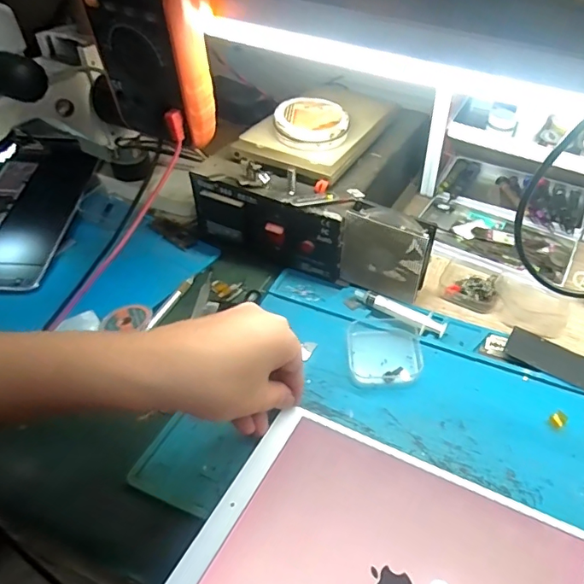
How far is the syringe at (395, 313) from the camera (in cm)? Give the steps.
Opposite edges: (353, 292), (445, 331)
Actual span ≈ 9.4 cm
Span in the image = √((445 − 353)² + (331 − 292)²) = 100 px
Focal length ≈ 490 px
Depth = focal length × actual span / span in the image = 490 × 9.4 / 100 = 46.1 cm
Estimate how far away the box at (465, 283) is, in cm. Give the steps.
Opposite edges: (440, 277), (496, 299)
Actual span ≈ 6.3 cm
Span in the image = √((496 − 440)² + (299 − 277)²) = 60 px
Depth = focal length × actual span / span in the image = 490 × 6.3 / 60 = 51.5 cm
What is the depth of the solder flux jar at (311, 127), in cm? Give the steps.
Opposite edges: (273, 122), (349, 122)
Actual span ≈ 7.8 cm
Span in the image = 349 − 273 = 76 px
Depth = focal length × actual span / span in the image = 490 × 7.8 / 76 = 50.3 cm
